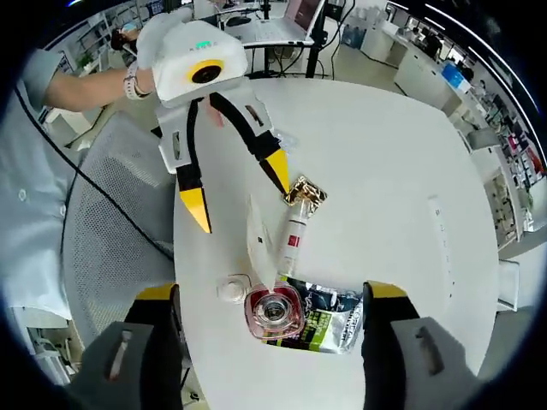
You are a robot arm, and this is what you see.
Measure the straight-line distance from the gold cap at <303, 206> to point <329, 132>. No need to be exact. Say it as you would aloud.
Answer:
two hundred six millimetres
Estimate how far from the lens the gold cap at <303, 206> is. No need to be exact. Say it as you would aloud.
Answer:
two hundred eighty-seven millimetres
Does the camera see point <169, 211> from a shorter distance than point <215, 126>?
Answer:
yes
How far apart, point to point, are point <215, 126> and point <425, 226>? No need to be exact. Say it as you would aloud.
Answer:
five hundred thirty-two millimetres
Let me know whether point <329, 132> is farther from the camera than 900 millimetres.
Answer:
no
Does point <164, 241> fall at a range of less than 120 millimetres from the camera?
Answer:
no
